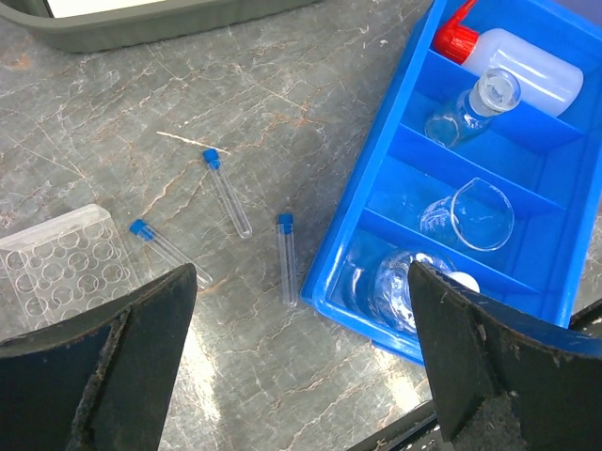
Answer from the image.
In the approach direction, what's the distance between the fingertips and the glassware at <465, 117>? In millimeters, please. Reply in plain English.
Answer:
The glassware at <465, 117>: 206mm.
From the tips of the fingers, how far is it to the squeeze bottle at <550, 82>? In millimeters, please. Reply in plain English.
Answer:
358mm, roughly.
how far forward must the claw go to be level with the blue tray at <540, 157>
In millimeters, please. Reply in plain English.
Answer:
I'd say 229mm.
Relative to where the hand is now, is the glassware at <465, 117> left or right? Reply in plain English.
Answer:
Should be right.
